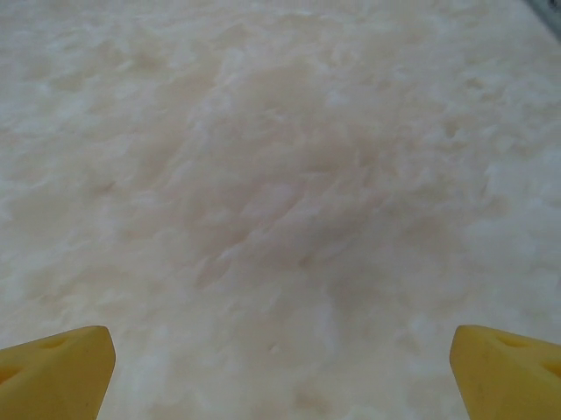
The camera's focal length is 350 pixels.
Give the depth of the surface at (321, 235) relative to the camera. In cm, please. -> That's 23.6 cm.
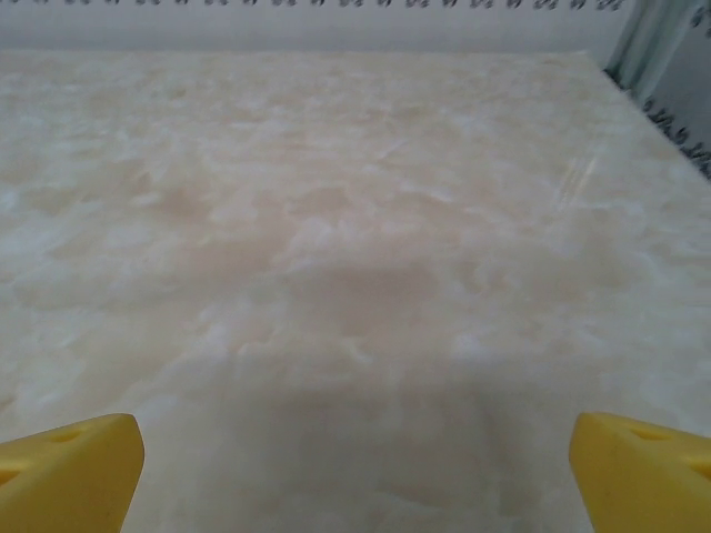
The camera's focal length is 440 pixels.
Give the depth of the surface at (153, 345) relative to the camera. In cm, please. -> That's 19.2 cm.
